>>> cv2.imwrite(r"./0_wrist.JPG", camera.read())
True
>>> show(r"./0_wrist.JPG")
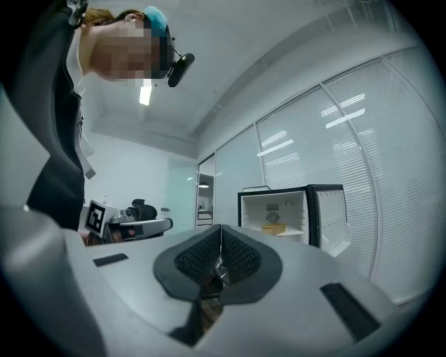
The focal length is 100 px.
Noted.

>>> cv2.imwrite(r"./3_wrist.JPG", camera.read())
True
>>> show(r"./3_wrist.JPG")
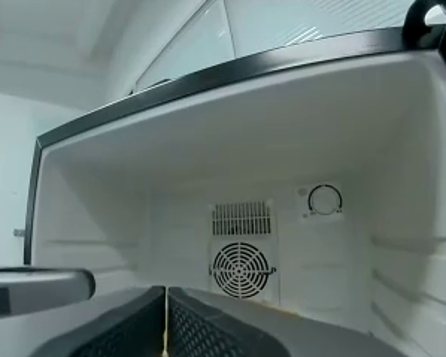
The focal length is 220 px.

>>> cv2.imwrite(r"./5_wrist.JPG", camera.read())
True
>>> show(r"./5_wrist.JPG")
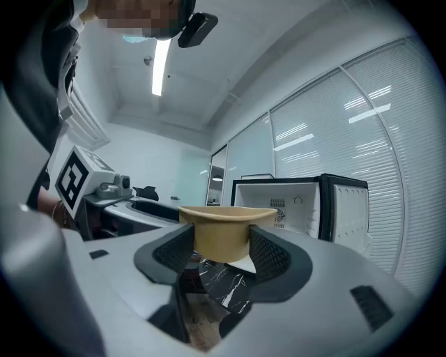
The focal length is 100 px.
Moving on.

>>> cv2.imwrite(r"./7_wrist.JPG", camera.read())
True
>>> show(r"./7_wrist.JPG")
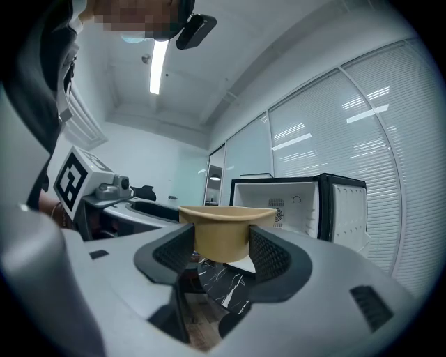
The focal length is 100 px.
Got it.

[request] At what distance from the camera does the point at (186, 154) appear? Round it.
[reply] 2.6 m
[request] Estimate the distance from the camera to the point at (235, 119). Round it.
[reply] 2.0 m
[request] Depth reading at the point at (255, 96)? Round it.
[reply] 1.6 m
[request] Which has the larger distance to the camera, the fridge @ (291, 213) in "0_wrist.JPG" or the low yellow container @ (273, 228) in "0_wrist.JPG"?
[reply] the fridge
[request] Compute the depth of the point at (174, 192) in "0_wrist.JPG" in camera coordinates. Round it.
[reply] 2.4 m
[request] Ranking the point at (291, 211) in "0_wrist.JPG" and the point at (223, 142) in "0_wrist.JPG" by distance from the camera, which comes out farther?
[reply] the point at (223, 142) in "0_wrist.JPG"
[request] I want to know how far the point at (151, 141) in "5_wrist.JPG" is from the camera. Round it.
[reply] 2.2 m
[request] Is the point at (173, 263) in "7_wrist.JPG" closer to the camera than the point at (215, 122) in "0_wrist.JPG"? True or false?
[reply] true
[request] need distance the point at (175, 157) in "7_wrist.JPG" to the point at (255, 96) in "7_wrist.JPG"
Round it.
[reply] 2.2 m
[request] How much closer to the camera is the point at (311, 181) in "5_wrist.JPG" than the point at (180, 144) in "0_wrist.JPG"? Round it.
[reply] 2.4 m
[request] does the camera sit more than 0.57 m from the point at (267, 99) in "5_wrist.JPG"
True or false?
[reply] true
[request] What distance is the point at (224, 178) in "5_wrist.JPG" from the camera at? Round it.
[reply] 2.1 m
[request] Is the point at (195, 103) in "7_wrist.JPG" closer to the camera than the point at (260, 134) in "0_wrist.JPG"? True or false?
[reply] false
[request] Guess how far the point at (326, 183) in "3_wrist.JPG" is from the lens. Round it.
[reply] 0.3 m
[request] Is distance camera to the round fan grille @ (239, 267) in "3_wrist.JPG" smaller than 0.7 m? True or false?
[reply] true
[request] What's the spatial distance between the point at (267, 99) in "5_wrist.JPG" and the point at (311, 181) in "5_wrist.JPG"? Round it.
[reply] 1.6 m
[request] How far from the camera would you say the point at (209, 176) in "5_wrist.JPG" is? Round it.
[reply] 2.8 m
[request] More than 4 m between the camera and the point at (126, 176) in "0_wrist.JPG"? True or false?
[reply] false
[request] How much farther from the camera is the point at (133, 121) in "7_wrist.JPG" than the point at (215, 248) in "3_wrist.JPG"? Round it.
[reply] 1.7 m
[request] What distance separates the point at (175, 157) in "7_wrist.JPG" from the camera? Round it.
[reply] 2.5 m
